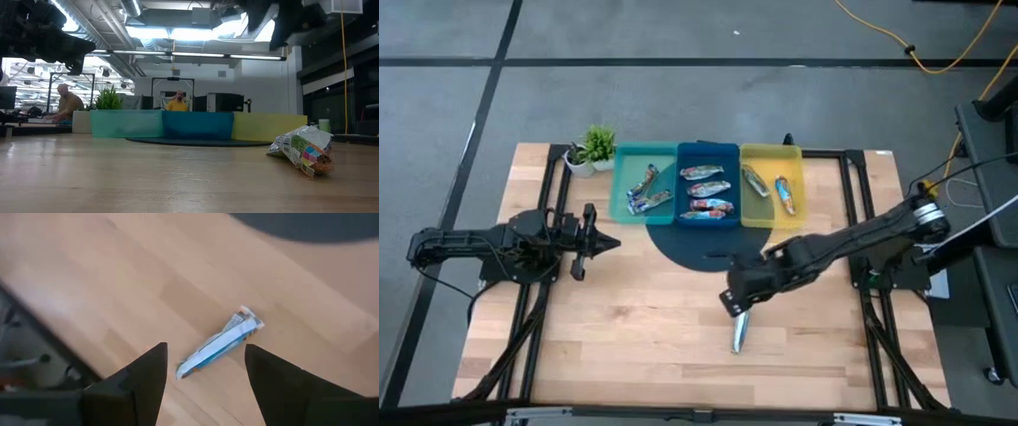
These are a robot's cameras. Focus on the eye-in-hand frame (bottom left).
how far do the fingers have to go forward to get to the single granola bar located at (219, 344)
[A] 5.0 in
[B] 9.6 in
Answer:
A
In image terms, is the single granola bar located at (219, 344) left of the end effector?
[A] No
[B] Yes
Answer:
A
